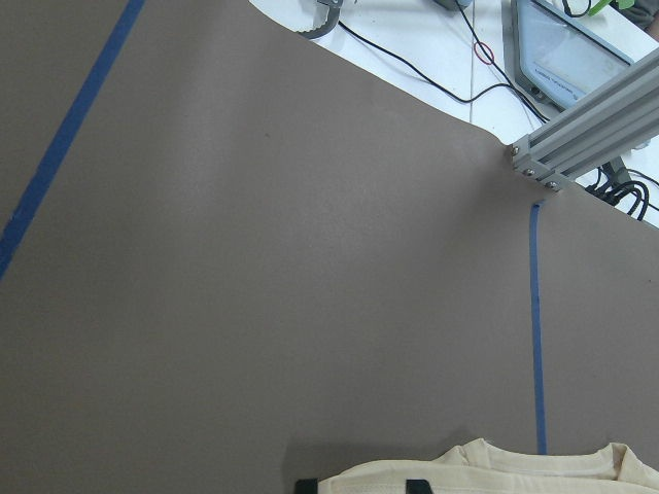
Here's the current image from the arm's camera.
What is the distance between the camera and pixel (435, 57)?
Around 68.6 centimetres
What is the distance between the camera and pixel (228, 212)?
Around 32.7 centimetres
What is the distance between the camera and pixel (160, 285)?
Around 28.9 centimetres
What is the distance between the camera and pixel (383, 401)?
Around 33.2 centimetres
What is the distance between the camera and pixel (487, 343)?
Around 39.5 centimetres
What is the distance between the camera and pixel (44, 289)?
Around 26.0 centimetres
